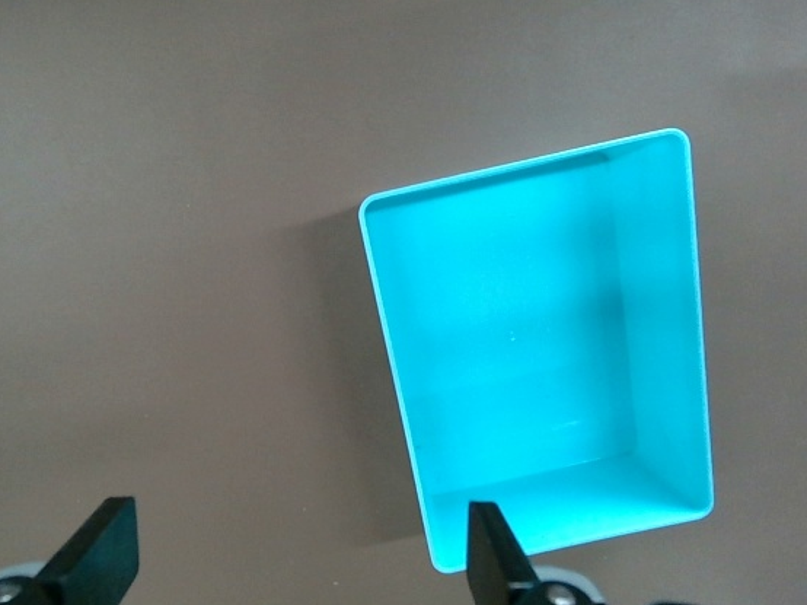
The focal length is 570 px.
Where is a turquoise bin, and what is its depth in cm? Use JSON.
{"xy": [536, 283], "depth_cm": 51.9}
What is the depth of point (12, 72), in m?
0.465
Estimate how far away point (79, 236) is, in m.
0.496
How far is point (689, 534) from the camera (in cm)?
58.5
